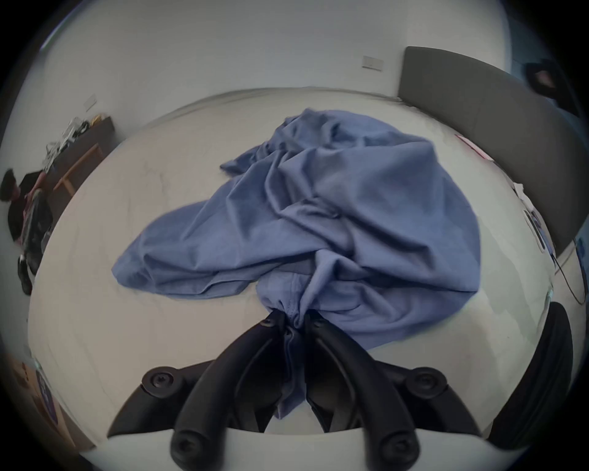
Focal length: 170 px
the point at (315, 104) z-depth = 51 cm
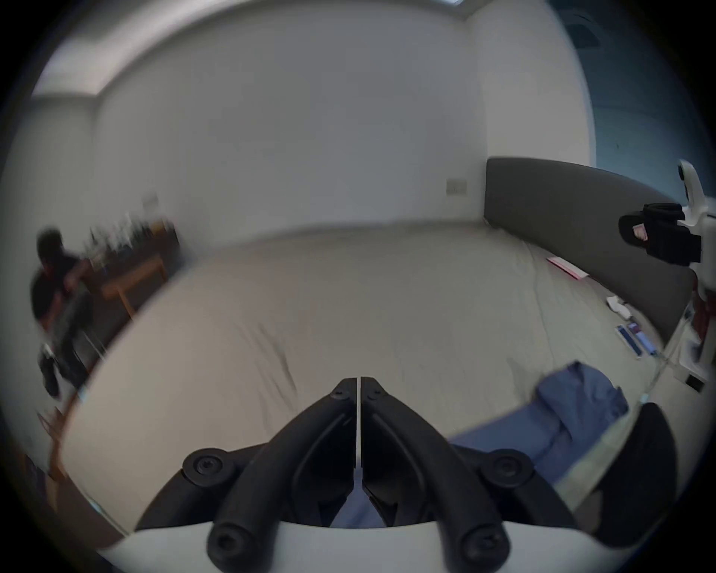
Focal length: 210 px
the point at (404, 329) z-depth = 48 cm
